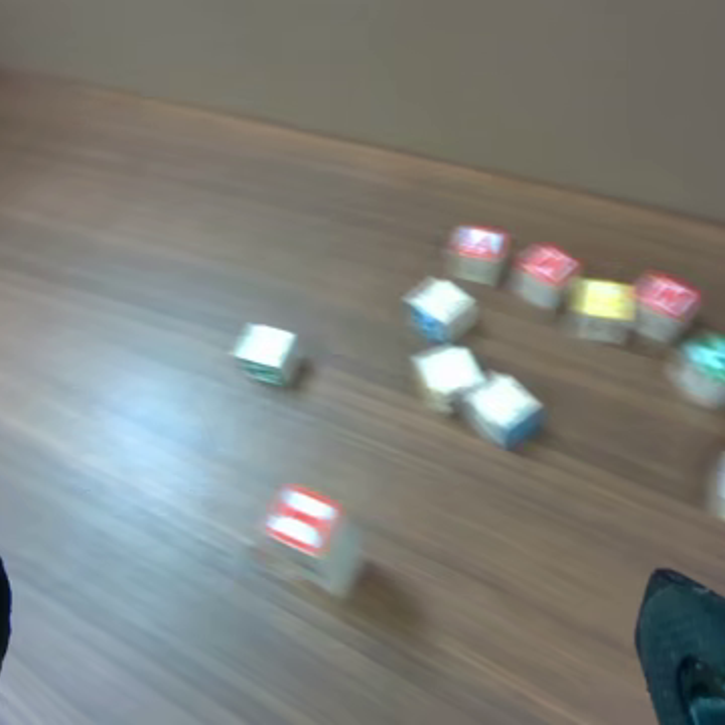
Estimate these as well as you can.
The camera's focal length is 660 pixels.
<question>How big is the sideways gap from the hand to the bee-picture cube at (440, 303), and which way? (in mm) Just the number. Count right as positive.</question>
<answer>+80</answer>
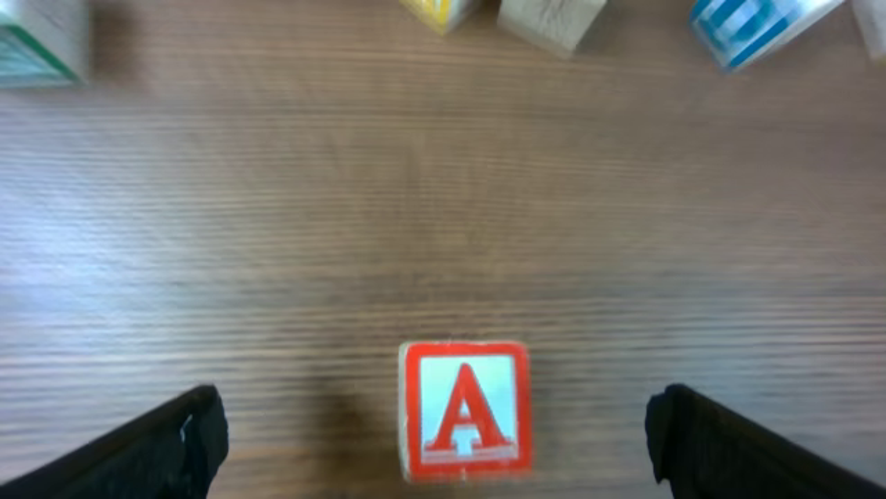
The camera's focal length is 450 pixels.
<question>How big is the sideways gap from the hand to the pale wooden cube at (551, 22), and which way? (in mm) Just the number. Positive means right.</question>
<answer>+37</answer>
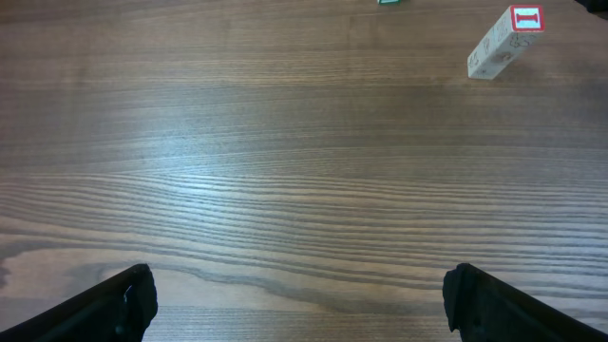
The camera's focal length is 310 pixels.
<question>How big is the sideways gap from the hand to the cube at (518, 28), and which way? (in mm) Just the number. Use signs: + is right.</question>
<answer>+203</answer>
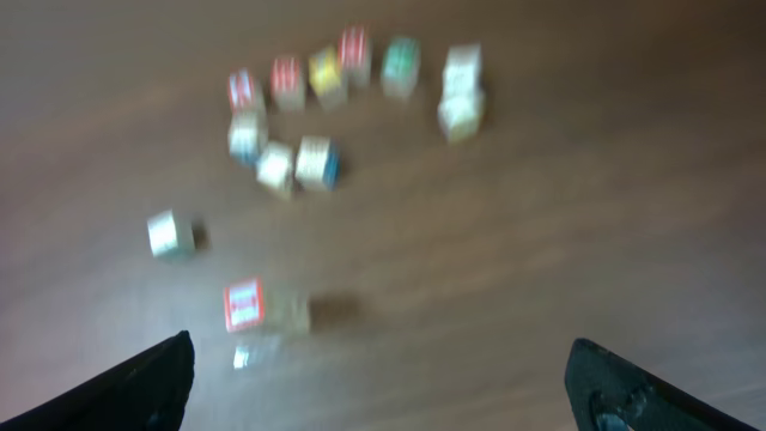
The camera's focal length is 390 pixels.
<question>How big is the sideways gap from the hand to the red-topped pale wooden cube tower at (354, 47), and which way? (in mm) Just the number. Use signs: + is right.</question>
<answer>-29</answer>
